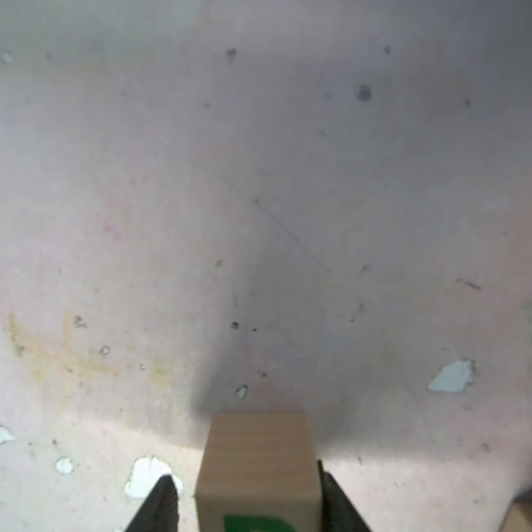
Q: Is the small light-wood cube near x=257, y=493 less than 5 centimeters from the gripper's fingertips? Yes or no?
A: Yes
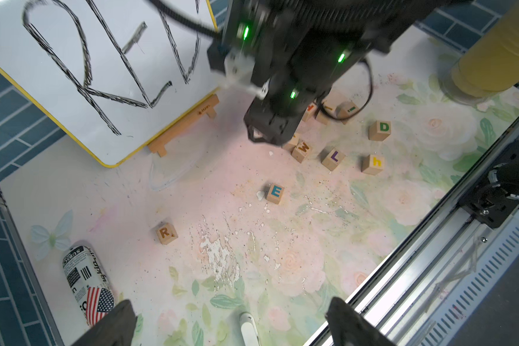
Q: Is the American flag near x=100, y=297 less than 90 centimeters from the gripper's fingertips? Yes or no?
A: Yes
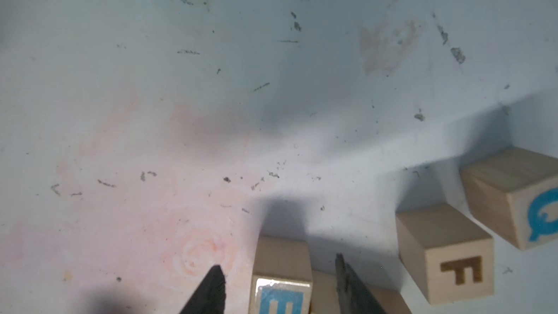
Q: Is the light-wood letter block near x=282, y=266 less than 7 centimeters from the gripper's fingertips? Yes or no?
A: Yes
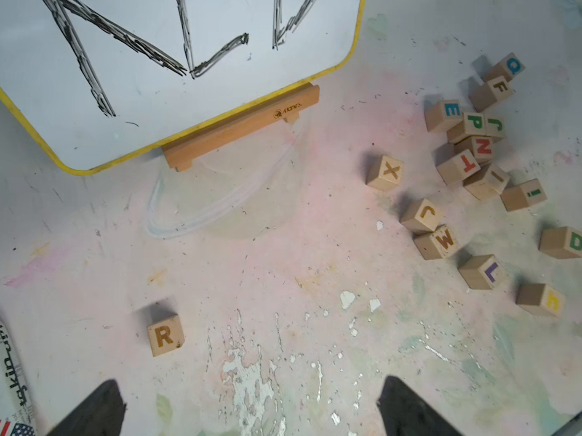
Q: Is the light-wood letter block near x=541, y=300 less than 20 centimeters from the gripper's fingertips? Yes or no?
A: No
